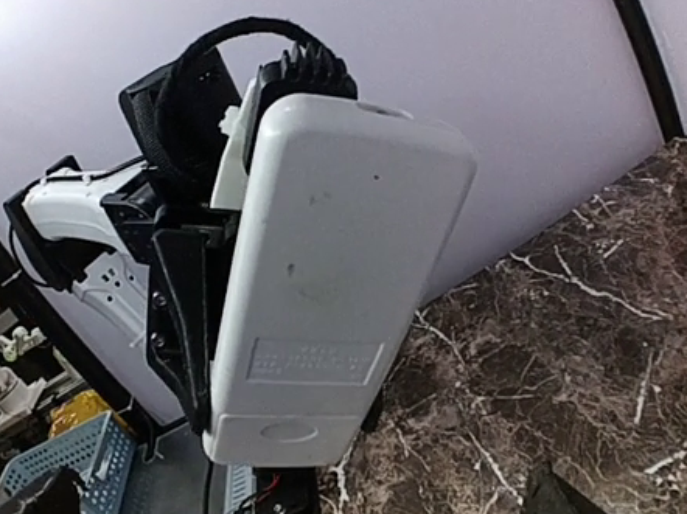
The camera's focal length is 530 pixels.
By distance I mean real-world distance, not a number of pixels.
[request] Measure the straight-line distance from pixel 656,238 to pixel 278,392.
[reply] 60.2 centimetres
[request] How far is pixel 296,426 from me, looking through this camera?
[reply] 17.1 centimetres
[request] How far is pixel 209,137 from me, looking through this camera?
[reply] 26.8 centimetres
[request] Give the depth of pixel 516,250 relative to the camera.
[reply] 74.7 centimetres
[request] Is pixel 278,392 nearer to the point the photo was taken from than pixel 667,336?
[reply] yes
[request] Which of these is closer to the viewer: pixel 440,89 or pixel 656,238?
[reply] pixel 656,238
